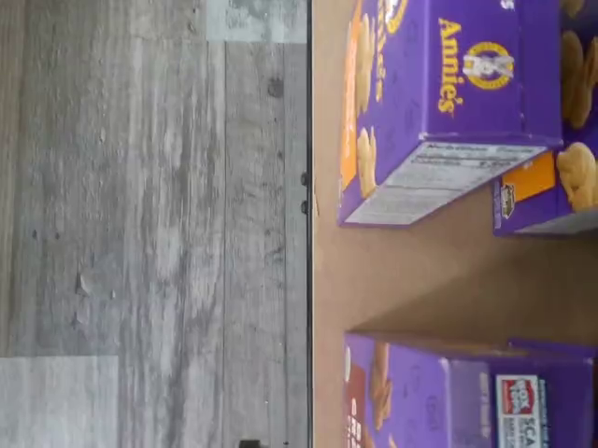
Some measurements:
Give me the range from the camera to point <491, 225>. (in metres)
0.378 meters.

For this image, determine the depth of point <405, 279>. (in metres)
0.372 meters.

From where this photo was taken, how far away is point <479, 156>, in metres?
0.197 meters.

